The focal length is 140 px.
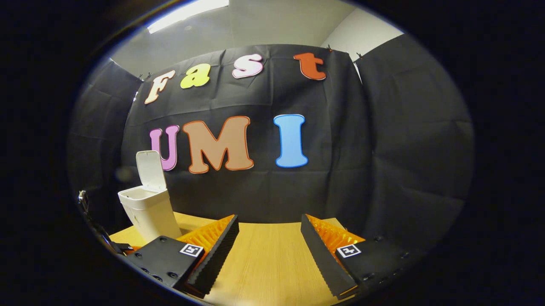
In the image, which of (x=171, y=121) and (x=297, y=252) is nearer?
(x=297, y=252)

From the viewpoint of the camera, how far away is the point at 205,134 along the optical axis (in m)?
0.697

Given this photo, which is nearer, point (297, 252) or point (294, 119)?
point (297, 252)

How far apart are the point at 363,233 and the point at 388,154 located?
2.023 ft

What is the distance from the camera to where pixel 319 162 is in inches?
27.53

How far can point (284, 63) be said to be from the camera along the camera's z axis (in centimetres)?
64.2

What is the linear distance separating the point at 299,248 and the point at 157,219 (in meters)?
0.607

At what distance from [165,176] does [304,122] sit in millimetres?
923

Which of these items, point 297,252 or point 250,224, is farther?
point 250,224

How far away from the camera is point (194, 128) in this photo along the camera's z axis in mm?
694

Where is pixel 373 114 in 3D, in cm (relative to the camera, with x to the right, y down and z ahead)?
(65.3, -36.6, 63.6)

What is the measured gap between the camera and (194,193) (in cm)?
74.1

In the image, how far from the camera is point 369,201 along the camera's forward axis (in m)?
0.698

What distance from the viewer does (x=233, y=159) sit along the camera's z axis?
0.711 m

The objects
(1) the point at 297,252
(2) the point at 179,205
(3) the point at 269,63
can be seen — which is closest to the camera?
(1) the point at 297,252

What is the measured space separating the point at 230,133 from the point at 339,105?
631 mm

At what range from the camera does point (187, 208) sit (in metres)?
0.758

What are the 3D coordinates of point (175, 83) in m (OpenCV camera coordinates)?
(-0.689, -0.697, 0.684)

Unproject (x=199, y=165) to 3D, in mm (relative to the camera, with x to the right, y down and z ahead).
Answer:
(-385, -5, 718)

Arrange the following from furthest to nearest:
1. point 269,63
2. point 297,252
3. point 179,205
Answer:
point 179,205
point 269,63
point 297,252

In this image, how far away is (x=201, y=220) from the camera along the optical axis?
2.412 ft

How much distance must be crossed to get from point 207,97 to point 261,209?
80.4 centimetres

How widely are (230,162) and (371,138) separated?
2.768 feet
